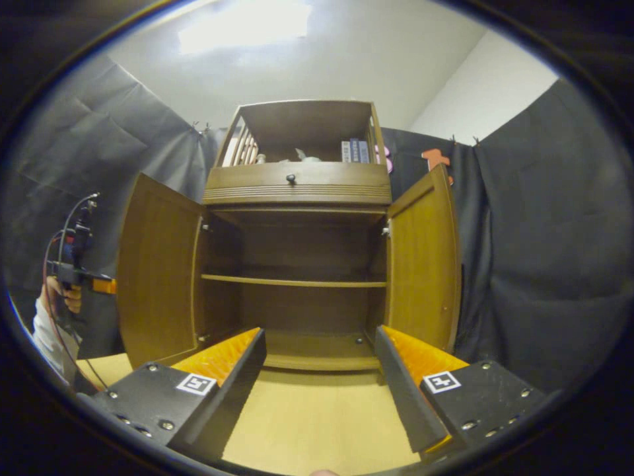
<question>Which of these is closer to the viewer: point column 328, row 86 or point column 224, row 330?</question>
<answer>point column 224, row 330</answer>
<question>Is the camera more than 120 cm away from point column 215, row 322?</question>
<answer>no</answer>
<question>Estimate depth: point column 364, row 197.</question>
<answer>approx. 47.5 cm</answer>
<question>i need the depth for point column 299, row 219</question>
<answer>approx. 60.7 cm</answer>
